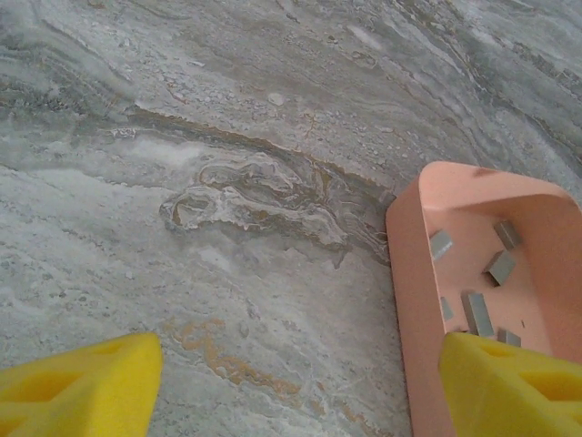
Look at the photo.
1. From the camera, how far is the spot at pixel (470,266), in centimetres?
Approximately 23.5 cm.
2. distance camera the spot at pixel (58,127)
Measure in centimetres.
I'd estimate 17.9 cm.
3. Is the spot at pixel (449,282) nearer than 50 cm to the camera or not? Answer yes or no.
yes
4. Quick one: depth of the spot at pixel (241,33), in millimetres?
About 247 mm from the camera.
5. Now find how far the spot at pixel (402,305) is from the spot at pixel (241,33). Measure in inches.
I get 8.2 in.
